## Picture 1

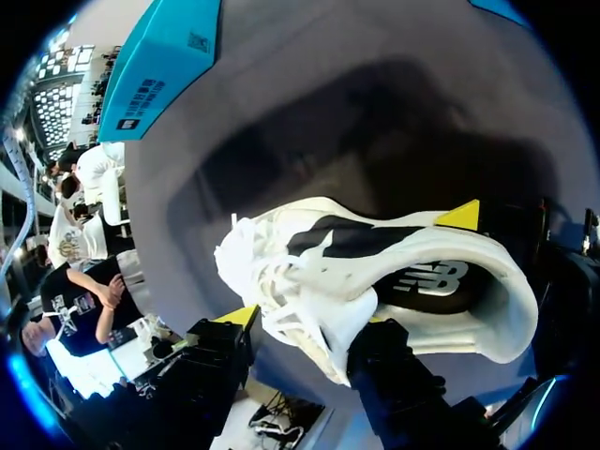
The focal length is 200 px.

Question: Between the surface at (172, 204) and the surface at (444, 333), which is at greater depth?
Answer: the surface at (172, 204)

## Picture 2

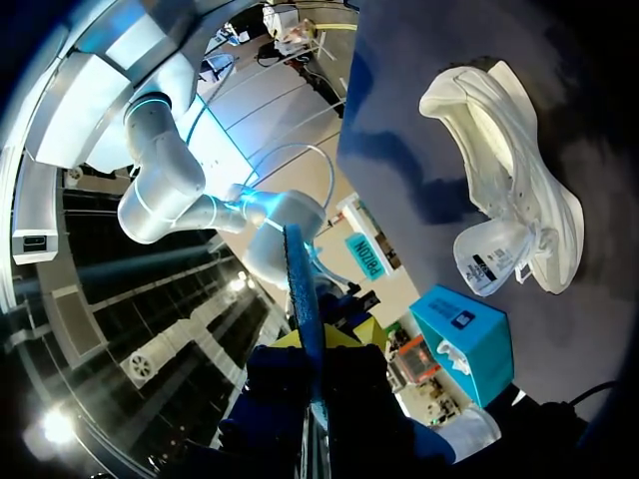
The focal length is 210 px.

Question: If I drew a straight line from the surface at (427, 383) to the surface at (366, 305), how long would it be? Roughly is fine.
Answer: approx. 6664 mm

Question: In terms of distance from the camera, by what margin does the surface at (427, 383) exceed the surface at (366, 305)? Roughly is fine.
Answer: approx. 4318 mm

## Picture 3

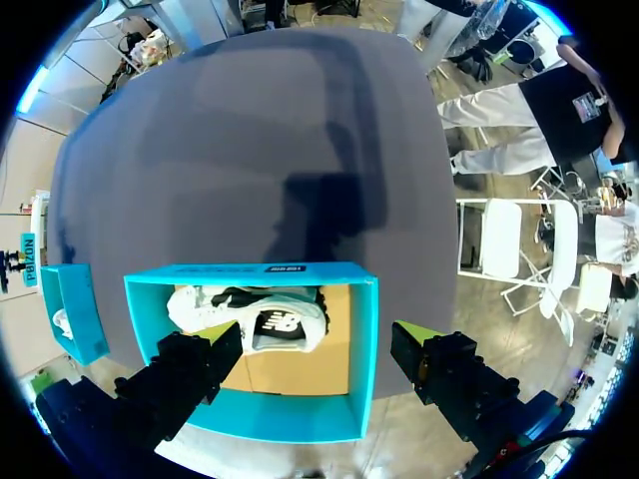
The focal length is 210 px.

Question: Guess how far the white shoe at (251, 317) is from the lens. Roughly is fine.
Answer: approx. 260 mm

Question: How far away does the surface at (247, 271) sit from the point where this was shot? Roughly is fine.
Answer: approx. 278 mm

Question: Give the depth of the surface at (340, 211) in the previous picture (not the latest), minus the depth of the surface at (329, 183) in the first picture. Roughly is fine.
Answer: 1850 mm

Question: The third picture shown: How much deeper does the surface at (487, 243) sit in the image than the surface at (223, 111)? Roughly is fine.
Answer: approx. 372 mm

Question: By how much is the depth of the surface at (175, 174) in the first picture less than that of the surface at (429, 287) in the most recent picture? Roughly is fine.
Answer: 68 mm

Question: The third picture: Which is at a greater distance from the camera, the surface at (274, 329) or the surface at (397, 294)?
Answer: the surface at (397, 294)

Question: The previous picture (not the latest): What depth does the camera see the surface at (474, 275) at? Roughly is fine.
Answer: approx. 148 mm

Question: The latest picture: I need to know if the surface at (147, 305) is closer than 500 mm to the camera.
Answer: yes

